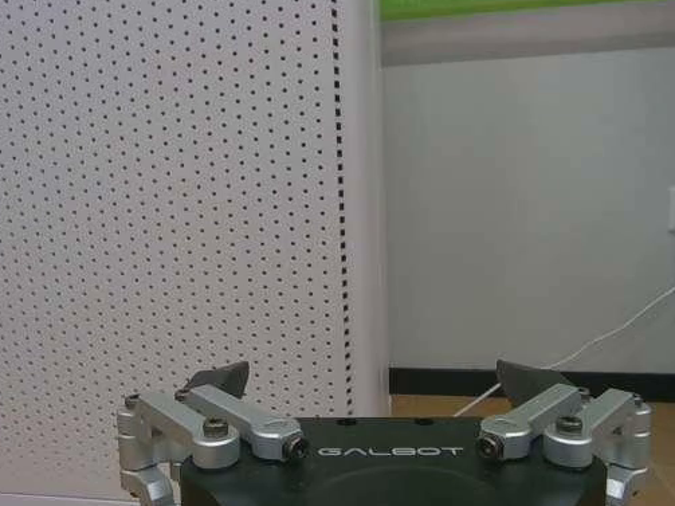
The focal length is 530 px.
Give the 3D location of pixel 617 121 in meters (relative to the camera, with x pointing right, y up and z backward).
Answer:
(0.529, 0.248, -0.979)

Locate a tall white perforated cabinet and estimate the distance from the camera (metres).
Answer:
(145, 189), 0.586 metres

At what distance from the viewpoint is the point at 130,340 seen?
0.62 meters

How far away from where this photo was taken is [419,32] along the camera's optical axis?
1012mm

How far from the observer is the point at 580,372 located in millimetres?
1074

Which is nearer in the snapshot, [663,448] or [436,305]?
[663,448]

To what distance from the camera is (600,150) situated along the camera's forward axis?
0.99 meters

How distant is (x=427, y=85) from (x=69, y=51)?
2.175 ft

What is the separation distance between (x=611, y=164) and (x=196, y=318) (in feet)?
2.71

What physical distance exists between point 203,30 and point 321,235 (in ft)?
0.80

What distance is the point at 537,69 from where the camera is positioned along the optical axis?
0.99 metres

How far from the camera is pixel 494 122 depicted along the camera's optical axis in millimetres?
1020

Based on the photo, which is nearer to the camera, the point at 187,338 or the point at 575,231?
the point at 187,338

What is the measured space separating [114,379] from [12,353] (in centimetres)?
13.6

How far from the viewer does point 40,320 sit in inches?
25.11

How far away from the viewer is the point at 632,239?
1013 millimetres

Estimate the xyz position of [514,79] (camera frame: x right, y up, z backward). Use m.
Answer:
(0.339, 0.331, -0.998)

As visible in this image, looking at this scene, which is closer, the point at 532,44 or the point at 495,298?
the point at 532,44
